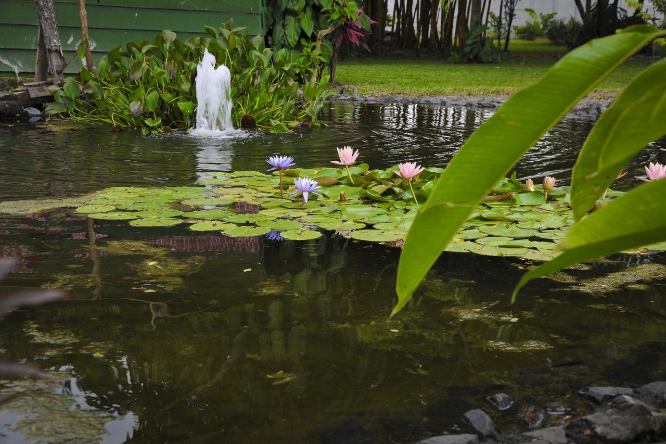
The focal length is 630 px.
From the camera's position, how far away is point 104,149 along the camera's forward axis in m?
4.42

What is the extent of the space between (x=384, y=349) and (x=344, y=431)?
35 centimetres

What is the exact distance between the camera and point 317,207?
2809 mm

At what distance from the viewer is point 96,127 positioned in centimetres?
562

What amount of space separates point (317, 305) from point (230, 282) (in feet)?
1.02

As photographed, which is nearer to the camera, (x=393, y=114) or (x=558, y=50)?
(x=393, y=114)

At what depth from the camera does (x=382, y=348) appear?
148cm

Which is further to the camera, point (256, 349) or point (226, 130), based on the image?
point (226, 130)

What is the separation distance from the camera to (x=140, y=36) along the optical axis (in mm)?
7387

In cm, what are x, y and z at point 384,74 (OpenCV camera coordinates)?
(93, -269, 1151)

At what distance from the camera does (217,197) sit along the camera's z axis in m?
2.97

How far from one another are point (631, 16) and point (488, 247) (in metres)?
13.8

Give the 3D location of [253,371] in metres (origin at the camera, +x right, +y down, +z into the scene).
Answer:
(-0.17, 0.32, 1.36)

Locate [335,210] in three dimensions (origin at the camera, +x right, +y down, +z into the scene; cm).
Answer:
(1, -5, 278)

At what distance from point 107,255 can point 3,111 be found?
180 inches

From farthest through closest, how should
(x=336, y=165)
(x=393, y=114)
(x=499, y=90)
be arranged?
(x=499, y=90), (x=393, y=114), (x=336, y=165)

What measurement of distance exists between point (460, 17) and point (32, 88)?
1156 centimetres

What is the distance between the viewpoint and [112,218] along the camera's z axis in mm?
2578

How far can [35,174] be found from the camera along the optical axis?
348 centimetres

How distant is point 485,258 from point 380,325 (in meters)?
0.72

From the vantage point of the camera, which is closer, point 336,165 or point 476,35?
point 336,165

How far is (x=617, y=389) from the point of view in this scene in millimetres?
1251

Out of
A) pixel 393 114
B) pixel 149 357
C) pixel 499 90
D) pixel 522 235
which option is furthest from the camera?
pixel 499 90
